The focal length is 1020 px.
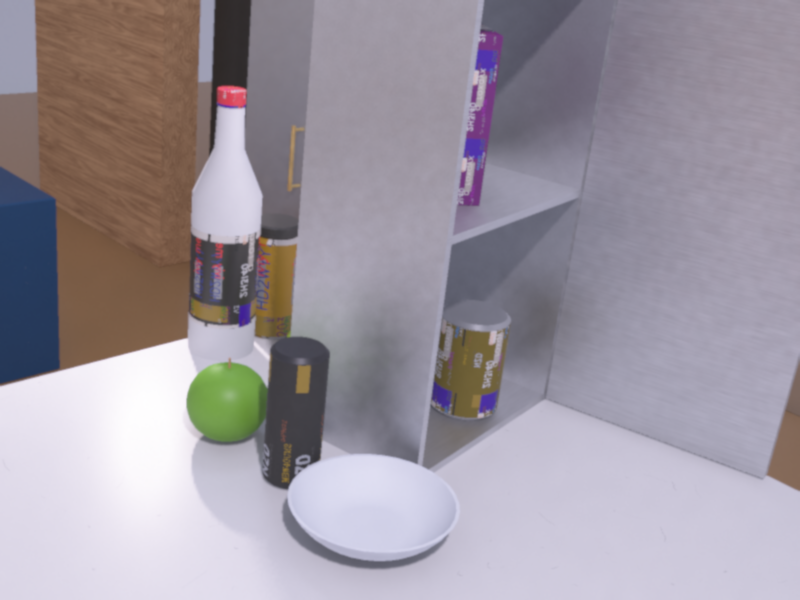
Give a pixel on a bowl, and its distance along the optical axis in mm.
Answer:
(373,506), 917 mm

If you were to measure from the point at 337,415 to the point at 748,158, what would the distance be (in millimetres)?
462

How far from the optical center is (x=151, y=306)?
3079mm

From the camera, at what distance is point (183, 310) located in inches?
121.15

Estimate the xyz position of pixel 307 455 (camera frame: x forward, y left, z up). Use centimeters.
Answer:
(92.1, 8.3, -14.0)

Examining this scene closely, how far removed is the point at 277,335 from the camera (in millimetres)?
1219

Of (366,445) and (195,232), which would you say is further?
(195,232)

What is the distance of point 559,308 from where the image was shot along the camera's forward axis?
111.0cm

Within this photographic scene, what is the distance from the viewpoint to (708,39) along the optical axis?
952 mm

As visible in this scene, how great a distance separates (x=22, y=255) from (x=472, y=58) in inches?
75.46

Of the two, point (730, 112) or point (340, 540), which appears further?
point (730, 112)

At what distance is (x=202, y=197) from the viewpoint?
1.09 m

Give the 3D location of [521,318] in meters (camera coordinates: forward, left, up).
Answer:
(1.141, -0.136, -0.021)

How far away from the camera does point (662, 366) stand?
1.07 meters

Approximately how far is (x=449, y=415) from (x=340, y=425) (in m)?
0.13

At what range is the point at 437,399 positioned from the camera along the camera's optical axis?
1078mm

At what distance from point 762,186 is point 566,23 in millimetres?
251

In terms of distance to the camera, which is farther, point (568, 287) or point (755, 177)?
point (568, 287)
